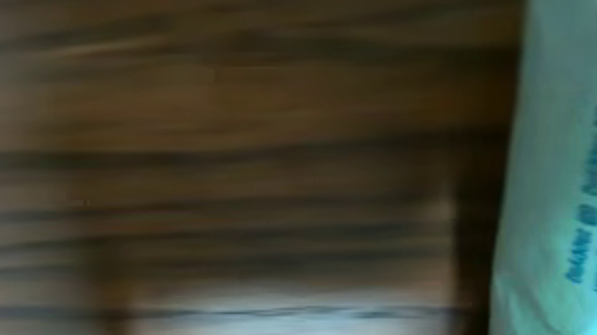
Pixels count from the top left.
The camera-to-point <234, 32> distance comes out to 73 millimetres.
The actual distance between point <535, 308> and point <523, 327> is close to 3 millimetres.
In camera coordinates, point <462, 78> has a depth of 75 millimetres.
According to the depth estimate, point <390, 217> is 82 millimetres from the camera.
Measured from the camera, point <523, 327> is 85 millimetres away.
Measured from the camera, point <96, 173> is 79 millimetres away.
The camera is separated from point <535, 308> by 84 millimetres.
